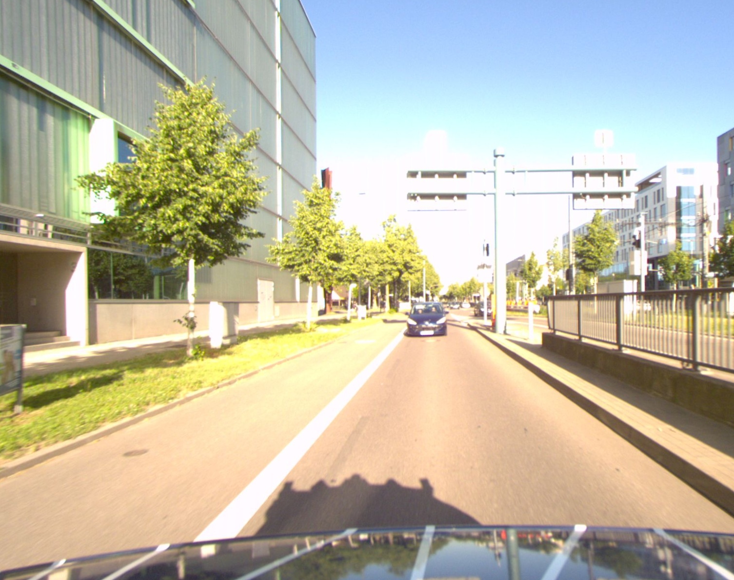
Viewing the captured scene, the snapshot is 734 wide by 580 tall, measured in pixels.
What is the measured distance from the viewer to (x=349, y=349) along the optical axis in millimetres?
15994

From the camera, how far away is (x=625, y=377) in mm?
6304

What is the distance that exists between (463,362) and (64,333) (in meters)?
12.1

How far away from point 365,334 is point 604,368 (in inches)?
615

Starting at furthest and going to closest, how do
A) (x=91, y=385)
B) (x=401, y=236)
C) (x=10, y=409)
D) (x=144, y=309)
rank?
1. (x=401, y=236)
2. (x=144, y=309)
3. (x=91, y=385)
4. (x=10, y=409)

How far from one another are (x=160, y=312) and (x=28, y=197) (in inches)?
253

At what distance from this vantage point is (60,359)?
42.1 feet

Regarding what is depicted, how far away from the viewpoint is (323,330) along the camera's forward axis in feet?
75.1

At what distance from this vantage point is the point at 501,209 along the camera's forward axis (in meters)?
17.6

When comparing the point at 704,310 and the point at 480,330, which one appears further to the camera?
the point at 480,330

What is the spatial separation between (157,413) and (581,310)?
7.96m

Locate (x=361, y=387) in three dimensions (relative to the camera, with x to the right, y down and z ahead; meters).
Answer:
(-0.03, 1.90, 8.66)

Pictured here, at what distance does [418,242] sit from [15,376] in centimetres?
4446

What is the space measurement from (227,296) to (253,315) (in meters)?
3.31

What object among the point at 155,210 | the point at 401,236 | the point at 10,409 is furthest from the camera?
the point at 401,236

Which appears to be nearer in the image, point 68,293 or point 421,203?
point 68,293

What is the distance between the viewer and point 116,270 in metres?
22.9

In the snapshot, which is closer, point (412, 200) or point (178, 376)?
point (178, 376)

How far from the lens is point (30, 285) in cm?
1510

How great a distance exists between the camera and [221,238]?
12.4 m

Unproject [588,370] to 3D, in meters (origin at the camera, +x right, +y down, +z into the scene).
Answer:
(4.29, 1.54, 7.95)

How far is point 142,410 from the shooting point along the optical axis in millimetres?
7102

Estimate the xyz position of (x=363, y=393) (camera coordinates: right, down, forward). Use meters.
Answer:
(-0.01, 1.89, 8.09)
